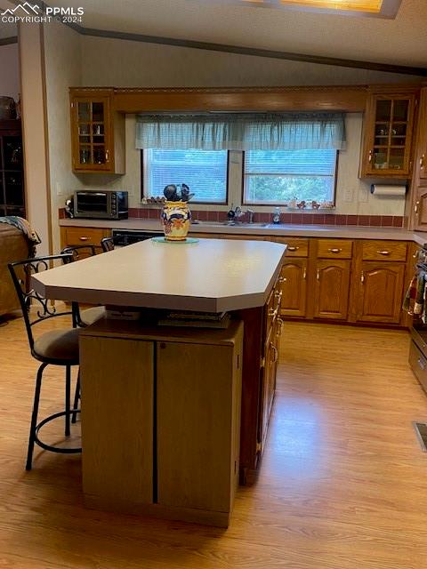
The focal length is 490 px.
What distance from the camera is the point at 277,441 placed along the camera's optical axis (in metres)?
2.53

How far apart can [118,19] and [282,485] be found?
169 inches

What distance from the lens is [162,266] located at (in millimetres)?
2189

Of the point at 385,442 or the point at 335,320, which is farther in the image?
the point at 335,320

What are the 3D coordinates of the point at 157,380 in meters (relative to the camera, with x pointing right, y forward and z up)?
(-0.20, 1.76, -0.35)

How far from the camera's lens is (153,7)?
13.2 ft

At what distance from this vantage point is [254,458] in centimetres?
213

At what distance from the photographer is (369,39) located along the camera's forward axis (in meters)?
3.90

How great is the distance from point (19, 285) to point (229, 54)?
3.80m

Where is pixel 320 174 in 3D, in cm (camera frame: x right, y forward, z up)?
(110, 501, 113)

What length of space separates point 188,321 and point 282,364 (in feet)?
6.32

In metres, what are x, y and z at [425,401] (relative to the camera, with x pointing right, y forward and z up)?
(1.32, 3.03, -0.73)

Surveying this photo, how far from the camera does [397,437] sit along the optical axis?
2576 millimetres

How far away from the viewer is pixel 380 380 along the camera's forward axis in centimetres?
338

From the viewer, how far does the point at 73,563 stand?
168cm

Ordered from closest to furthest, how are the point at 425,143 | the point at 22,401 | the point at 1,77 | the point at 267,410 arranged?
the point at 267,410
the point at 22,401
the point at 425,143
the point at 1,77

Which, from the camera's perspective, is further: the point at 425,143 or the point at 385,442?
the point at 425,143

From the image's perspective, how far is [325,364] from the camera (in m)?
3.63

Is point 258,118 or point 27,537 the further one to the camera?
point 258,118

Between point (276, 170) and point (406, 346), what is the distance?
7.23ft

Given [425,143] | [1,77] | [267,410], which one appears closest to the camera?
[267,410]

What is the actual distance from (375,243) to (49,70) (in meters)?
3.42

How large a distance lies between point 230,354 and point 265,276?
463mm
